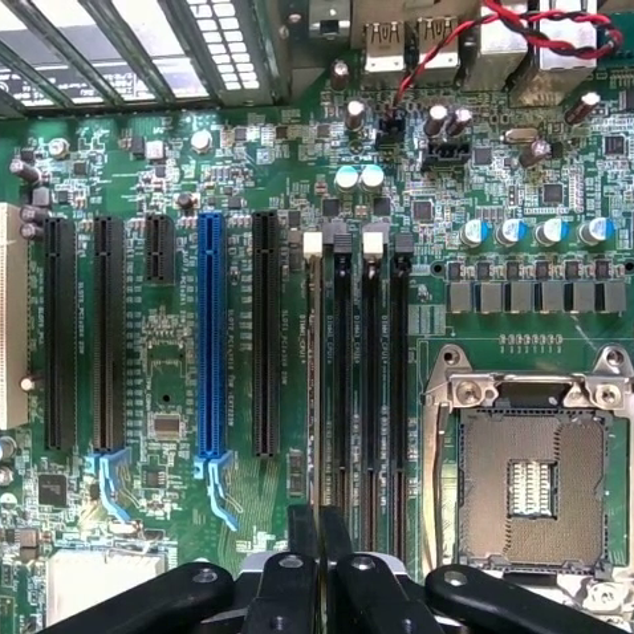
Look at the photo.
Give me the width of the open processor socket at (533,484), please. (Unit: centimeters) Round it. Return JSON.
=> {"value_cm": 5}
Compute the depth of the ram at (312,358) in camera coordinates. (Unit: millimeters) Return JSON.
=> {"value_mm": 197}
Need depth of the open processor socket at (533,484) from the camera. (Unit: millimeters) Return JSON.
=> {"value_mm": 187}
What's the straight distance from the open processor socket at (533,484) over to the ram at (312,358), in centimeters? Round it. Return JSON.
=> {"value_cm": 9}
